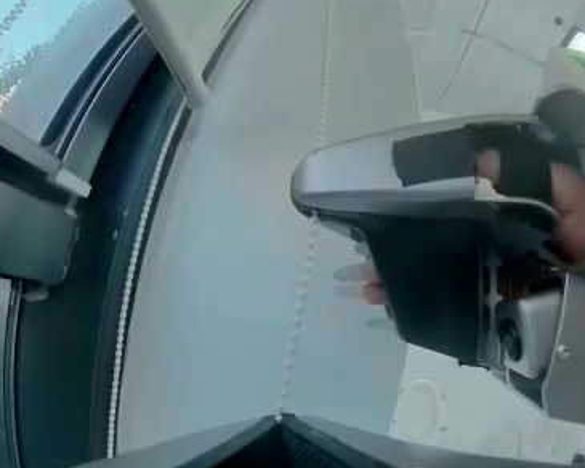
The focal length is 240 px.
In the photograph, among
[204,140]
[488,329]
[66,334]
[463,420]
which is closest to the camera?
[488,329]

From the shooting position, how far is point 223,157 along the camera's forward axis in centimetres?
22.5

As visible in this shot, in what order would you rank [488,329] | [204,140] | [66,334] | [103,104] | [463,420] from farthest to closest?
[463,420]
[204,140]
[103,104]
[66,334]
[488,329]

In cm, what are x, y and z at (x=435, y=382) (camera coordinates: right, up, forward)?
(95.1, -89.0, 124.7)

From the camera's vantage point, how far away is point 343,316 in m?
0.168

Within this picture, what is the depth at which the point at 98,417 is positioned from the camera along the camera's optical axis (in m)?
0.122

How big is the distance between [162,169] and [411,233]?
0.210 m

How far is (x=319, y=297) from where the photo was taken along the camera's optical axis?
17.5 cm

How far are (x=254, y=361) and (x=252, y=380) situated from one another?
1.5 centimetres

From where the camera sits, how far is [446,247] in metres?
0.093

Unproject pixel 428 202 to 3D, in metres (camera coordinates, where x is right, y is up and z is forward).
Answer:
(0.046, 0.012, 0.080)

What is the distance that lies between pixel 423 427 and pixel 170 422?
165.9 cm

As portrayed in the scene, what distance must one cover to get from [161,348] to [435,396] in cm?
165.8

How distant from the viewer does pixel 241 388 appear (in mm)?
152

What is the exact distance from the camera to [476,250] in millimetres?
88

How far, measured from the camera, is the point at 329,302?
0.173 metres

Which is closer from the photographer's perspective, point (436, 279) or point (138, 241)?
point (436, 279)

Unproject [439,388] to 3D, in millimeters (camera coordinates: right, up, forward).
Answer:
(977, -918, 1211)

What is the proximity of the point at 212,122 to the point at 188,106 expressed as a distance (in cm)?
3.2

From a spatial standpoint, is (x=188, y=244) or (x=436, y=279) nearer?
(x=436, y=279)

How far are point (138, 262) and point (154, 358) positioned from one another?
0.084 meters

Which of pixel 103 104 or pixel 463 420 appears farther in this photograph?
pixel 463 420

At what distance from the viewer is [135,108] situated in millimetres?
213
